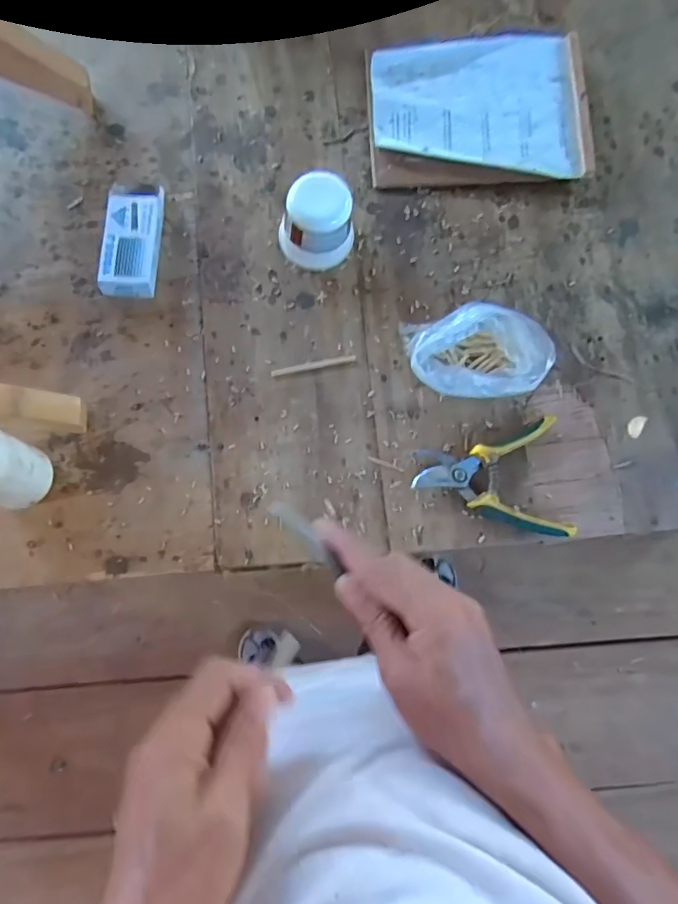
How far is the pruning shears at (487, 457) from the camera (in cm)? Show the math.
Edge pixels: (416, 454), (575, 535)
Physical size across the line of sight ≈ 20.3 cm
Apparent size = √((575 - 416)² + (535 - 454)²) = 178 px
Focal length ≈ 540 px
Distance = focal length × physical size / apparent size = 540 × 20.3 / 178 = 61.6 cm
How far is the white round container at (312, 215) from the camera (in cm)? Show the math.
Edge pixels: (316, 171), (316, 272)
Physical size across the line of sight ≈ 12.2 cm
Apparent size = 272 - 171 = 101 px
Distance = focal length × physical size / apparent size = 540 × 12.2 / 101 = 65.2 cm
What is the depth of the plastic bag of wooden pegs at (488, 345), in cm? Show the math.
Edge pixels: (406, 354), (554, 345)
Physical size across the line of sight ≈ 17.0 cm
Apparent size = √((554 - 406)² + (354 - 345)²) = 148 px
Distance = focal length × physical size / apparent size = 540 × 17.0 / 148 = 62.0 cm
